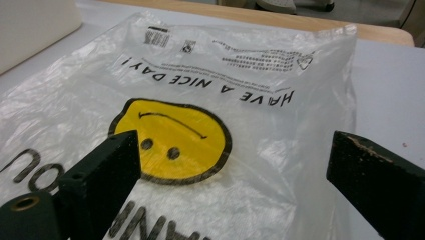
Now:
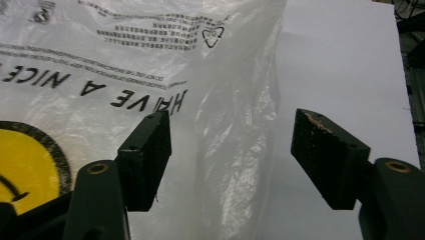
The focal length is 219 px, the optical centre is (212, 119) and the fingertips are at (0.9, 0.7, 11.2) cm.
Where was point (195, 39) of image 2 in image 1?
[291, 64]
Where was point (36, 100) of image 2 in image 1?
[195, 93]
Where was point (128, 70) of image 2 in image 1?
[246, 81]
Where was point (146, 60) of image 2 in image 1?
[257, 76]
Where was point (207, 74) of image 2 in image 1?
[300, 83]
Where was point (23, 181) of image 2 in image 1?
[203, 131]
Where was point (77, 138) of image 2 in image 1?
[223, 114]
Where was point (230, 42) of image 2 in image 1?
[316, 66]
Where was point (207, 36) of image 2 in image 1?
[301, 62]
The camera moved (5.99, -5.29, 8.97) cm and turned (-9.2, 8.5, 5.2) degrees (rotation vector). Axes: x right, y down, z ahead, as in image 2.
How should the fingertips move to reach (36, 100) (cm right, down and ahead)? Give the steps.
Same point in image 1: (195, 93)
Lens distortion: small
With the camera's turn undone = (195, 93) rotated by (9.2, -8.5, -5.2) degrees = (156, 59)
Disparity in x = 156 − 36 = 120 px
Pixels from centre = 156 − 212 = -56 px
Depth = (focal length × move right − pixels from centre × move ahead) / disparity = (219 × 5.99 − (-56) × 8.97) / 120 = (1311.81 − (-502.32)) / 120 = 1814.13 / 120 = 15.1 cm
Right of the camera ≈ -12.3 cm
Down from the camera ≈ -1.4 cm
Offset = (right, down, depth) − fingertips = (-12.3, -1.4, 15.1) − (0.9, 0.7, 11.2) = (-13.2, -2.1, 3.9) cm
Would closing now pinch that exact spot? no
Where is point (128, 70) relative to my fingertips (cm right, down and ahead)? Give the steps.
Same point in image 1: (246, 81)
Lens distortion: small
With the camera's turn undone = (246, 81) rotated by (9.2, -8.5, -5.2) degrees = (209, 42)
Disparity in x = 209 − 128 = 81 px
Pixels from centre = 209 − 212 = -3 px
Depth = (focal length × move right − pixels from centre × move ahead) / disparity = (219 × 5.99 − (-3) × 8.97) / 81 = (1311.81 − (-26.91)) / 81 = 1338.72 / 81 = 16.5 cm
Right of the camera = (x − centre x) × depth / focal length = (128 − 212) × 16.5 / 219 = -6.3 cm
Down from the camera = (y − centre y) × depth / focal length = (70 − 119) × 16.5 / 219 = -3.7 cm
Offset = (right, down, depth) − fingertips = (-6.3, -3.7, 16.5) − (0.9, 0.7, 11.2) = (-7.2, -4.4, 5.3) cm
Would closing now pinch that exact spot? no
